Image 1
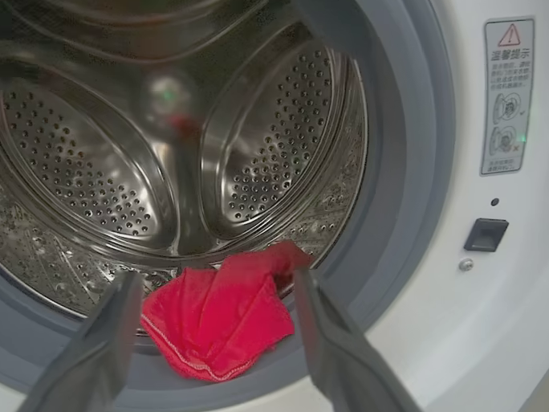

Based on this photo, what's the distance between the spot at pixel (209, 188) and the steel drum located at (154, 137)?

0.105 m

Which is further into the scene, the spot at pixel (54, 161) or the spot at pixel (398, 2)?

the spot at pixel (54, 161)

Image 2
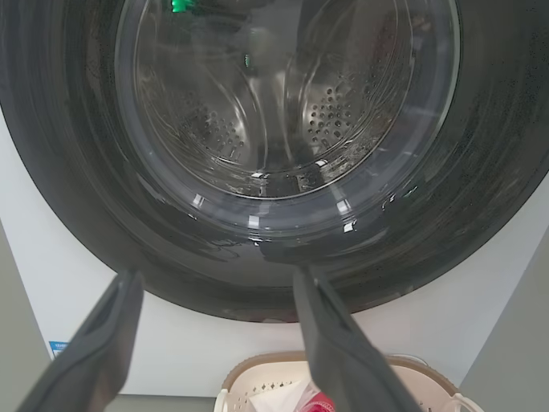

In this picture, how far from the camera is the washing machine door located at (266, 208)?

0.432 m

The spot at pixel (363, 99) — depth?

0.386 m

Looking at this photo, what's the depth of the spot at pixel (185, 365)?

0.525 m

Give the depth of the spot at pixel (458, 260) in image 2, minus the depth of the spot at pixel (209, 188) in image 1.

-0.165 m

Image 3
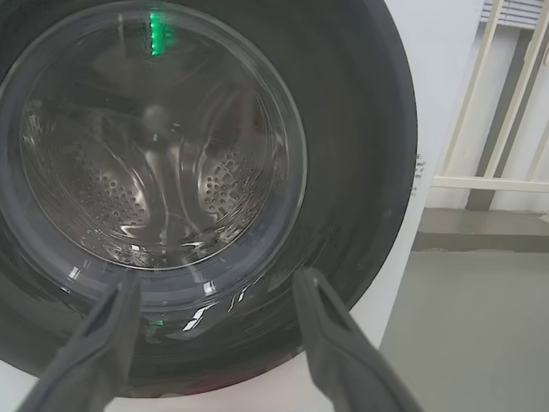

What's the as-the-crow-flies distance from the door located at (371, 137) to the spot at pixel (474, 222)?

1.429 m

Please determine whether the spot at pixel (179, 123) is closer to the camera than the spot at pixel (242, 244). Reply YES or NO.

YES

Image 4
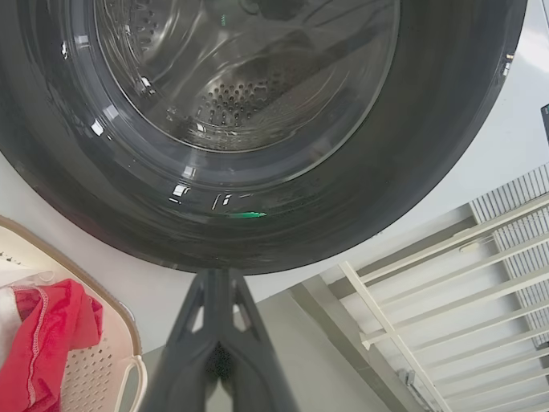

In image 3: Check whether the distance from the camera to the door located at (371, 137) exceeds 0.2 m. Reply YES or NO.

YES

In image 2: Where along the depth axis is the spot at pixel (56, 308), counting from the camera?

0.458 m

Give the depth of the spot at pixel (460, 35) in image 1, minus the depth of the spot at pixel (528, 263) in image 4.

-1.503 m

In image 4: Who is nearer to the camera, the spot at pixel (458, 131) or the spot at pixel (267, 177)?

the spot at pixel (458, 131)

